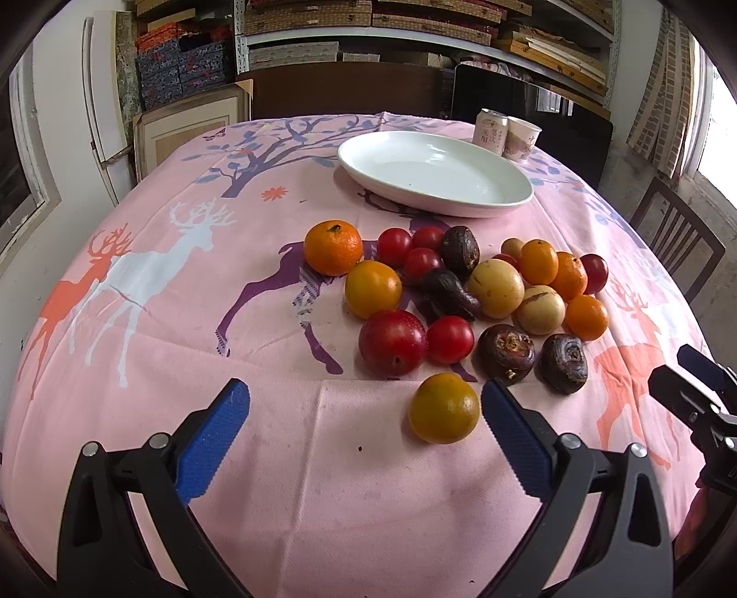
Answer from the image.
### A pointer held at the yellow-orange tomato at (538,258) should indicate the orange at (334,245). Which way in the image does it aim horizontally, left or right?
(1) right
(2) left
2

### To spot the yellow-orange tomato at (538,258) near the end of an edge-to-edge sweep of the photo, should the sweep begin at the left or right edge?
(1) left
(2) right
1

